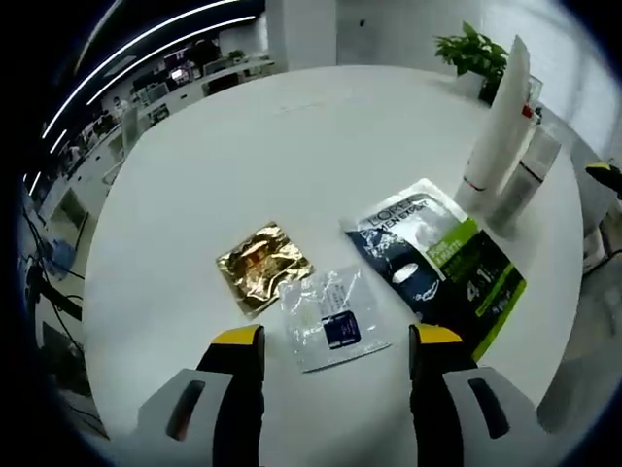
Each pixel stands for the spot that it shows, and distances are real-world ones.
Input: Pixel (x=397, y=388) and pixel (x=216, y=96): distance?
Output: About 913 millimetres
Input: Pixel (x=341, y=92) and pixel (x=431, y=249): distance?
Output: About 458 millimetres
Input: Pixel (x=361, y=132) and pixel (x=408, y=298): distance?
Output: About 245 millimetres
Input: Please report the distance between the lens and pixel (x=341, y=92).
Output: About 417 millimetres
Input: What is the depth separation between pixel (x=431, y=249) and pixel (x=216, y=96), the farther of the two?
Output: About 392 millimetres
